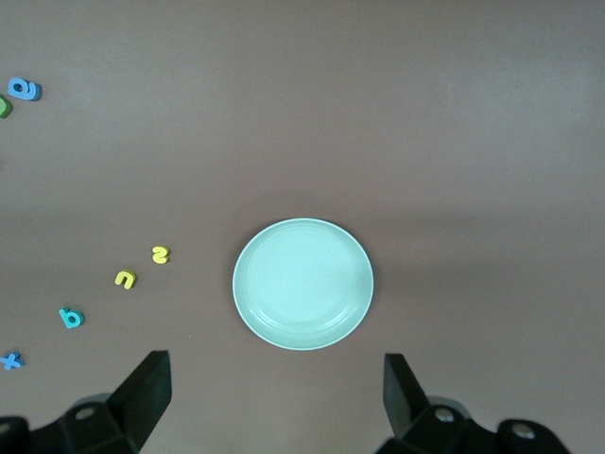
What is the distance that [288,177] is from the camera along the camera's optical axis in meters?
0.503

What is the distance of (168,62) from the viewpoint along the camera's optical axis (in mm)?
467

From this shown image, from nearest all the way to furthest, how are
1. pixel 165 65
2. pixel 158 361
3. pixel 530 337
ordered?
pixel 158 361
pixel 165 65
pixel 530 337

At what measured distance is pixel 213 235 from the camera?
519mm

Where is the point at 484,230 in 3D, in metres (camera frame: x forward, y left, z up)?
(0.524, -0.259, -0.003)

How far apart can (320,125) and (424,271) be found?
0.258 m

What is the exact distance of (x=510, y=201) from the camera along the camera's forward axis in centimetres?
51.6

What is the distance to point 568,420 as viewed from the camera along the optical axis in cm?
59.4

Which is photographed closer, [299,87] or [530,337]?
[299,87]

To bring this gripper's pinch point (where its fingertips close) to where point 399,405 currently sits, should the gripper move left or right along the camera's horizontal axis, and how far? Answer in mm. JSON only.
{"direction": "right", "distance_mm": 43}

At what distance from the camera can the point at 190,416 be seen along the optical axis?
0.584 meters

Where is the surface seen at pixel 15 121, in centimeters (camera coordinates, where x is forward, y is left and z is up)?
(47.9, 38.2, 14.1)

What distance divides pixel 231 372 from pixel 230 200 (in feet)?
0.887

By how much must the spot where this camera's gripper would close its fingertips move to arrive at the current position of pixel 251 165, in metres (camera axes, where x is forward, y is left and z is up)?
(0.334, 0.061, 0.146)

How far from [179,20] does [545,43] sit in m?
0.473

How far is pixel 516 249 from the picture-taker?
53.1 centimetres

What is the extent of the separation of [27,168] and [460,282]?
631mm

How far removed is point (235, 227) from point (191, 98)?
7.11 inches

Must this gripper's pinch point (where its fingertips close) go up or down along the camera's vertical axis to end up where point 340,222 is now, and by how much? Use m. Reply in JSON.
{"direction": "up", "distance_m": 0.068}

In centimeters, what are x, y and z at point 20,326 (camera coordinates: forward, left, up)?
(54.2, 42.6, -14.7)

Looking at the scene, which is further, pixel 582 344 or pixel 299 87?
pixel 582 344

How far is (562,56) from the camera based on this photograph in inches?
18.74

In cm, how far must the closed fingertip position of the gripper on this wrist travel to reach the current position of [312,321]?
39.2

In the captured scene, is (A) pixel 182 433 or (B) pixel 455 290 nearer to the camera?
(B) pixel 455 290

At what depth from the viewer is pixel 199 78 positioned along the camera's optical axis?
18.59 inches

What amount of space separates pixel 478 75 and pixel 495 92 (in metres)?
0.033

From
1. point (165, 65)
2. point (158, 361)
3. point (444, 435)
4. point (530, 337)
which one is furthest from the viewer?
point (530, 337)
